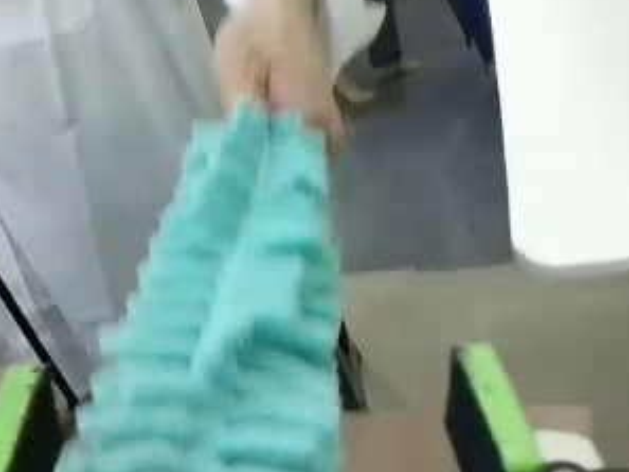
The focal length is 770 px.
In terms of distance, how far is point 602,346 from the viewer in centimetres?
145.9

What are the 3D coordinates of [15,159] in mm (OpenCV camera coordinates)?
(-232, -57, 560)

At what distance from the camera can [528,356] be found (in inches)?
58.57

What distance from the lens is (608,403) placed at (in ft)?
4.437

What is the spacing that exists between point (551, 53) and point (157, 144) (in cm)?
50.9

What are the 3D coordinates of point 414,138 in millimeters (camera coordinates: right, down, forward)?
(285, -272, 2145)

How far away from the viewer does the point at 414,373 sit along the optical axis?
152.9 cm

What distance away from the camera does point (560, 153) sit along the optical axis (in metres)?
0.713

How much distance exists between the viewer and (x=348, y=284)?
1.775m

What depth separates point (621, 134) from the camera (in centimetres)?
71.7

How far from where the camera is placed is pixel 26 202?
582 mm

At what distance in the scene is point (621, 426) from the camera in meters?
1.310

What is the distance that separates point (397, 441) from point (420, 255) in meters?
1.273

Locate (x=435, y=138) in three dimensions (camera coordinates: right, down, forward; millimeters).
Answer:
(342, -269, 2119)
